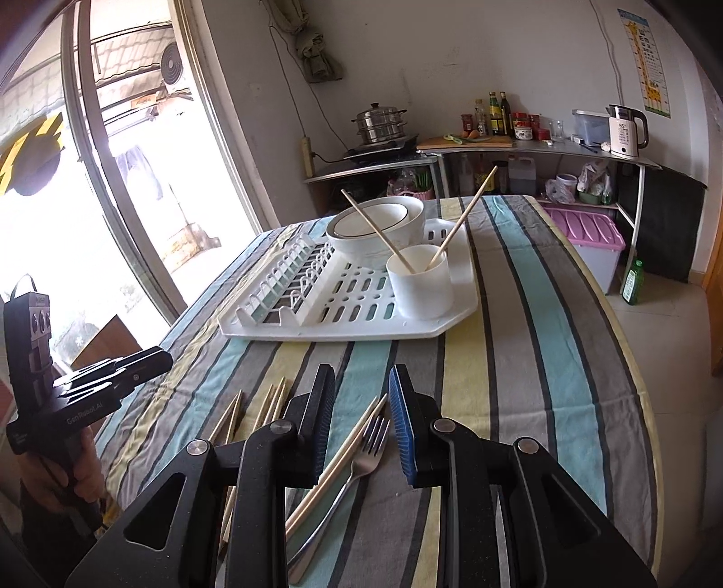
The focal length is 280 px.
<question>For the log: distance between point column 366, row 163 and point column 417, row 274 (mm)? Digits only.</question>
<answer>1190</answer>
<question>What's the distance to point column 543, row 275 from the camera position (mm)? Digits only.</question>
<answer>316</answer>
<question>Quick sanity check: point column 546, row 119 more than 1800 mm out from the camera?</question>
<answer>no</answer>
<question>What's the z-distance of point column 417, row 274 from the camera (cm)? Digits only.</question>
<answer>26.8</answer>
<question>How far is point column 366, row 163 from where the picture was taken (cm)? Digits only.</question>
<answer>125.7</answer>
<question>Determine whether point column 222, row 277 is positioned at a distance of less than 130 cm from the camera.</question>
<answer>yes</answer>
